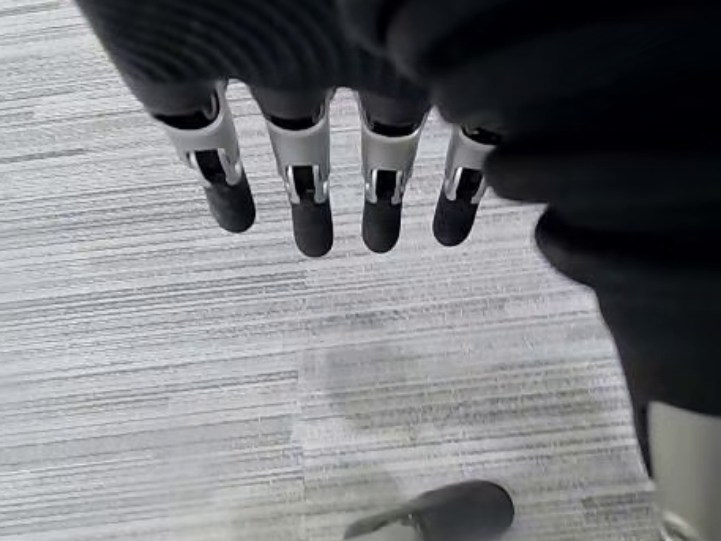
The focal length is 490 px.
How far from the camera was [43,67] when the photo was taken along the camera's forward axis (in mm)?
716

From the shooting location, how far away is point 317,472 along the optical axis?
49.9 centimetres

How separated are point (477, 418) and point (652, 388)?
458mm

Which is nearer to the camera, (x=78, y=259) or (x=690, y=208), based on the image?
(x=690, y=208)

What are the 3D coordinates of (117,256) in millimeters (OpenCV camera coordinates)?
(-289, -15, 610)

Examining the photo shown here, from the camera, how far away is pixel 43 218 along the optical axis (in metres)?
0.636

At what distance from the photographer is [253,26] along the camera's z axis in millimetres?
75

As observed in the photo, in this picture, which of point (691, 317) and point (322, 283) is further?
point (322, 283)

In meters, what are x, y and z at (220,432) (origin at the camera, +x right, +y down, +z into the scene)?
(-0.152, 0.176, 0.525)

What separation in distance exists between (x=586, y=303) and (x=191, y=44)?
53.6 centimetres

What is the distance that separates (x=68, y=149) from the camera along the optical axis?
2.192 ft

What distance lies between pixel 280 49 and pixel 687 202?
6.0cm

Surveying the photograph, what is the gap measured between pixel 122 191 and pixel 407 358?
1.341 feet

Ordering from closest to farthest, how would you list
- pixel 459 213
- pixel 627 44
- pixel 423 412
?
pixel 627 44
pixel 459 213
pixel 423 412

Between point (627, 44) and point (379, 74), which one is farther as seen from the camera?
point (379, 74)

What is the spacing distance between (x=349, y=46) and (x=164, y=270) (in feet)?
1.872

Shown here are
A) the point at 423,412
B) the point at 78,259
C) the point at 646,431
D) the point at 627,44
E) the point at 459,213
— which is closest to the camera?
the point at 627,44

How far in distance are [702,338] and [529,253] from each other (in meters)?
0.521

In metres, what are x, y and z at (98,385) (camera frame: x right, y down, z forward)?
(-0.292, 0.130, 0.556)

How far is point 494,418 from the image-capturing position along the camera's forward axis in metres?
0.500

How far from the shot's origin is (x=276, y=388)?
53.6cm

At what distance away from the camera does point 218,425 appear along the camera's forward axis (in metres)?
0.528

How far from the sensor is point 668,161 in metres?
0.060
